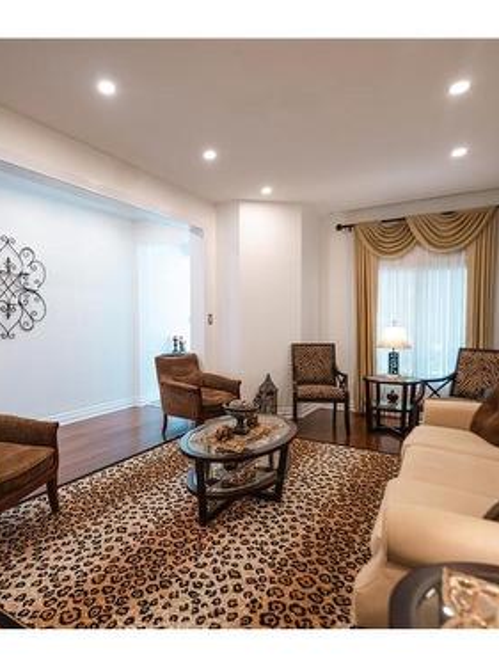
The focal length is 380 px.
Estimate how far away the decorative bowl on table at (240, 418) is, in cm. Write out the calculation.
Edges: (241, 399), (241, 435)
True size ≈ 25.8 cm
Size in the image = 435 − 399 = 36 px
Distance = focal length × true size ÷ size in the image = 380 × 25.8 ÷ 36 = 272.3 cm
